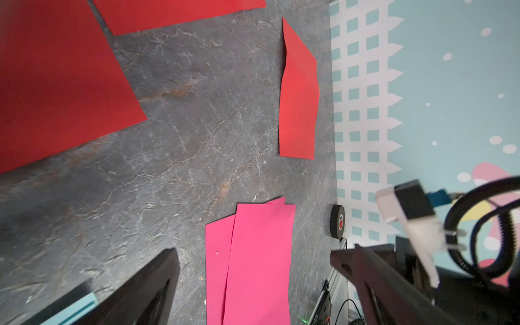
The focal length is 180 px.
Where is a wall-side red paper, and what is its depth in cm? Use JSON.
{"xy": [298, 98], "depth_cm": 33.1}
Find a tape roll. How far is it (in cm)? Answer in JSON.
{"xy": [336, 222], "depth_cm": 49.0}
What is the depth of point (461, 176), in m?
0.44
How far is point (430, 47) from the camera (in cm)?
43.8
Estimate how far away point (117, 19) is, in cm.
12.1
